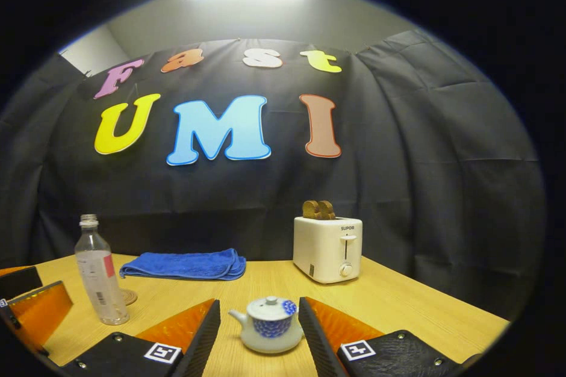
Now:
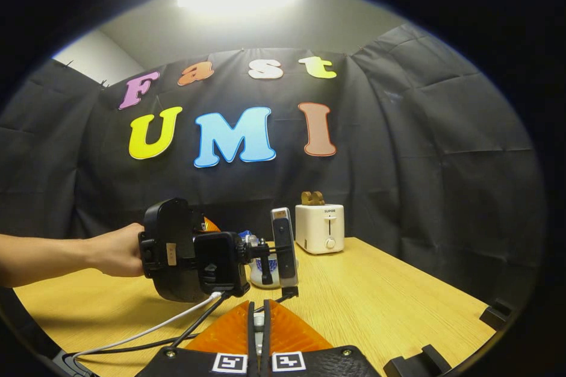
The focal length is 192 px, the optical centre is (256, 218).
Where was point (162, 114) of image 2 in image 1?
[137, 102]
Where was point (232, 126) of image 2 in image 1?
[217, 116]
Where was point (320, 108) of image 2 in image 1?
[324, 101]
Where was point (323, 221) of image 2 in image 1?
[339, 242]
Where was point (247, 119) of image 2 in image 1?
[237, 108]
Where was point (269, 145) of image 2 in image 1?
[263, 140]
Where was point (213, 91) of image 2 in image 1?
[200, 77]
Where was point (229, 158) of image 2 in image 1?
[211, 155]
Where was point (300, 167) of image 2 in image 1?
[300, 169]
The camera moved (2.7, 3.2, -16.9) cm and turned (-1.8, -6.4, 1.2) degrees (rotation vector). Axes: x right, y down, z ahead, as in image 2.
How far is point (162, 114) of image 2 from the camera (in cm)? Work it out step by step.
Match in image 1: (137, 102)
Lens distortion: too large to triangulate
Depth by eye: about 76.2 cm
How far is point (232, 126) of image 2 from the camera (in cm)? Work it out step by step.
Match in image 1: (217, 116)
Lens distortion: too large to triangulate
Depth by eye: about 75.5 cm
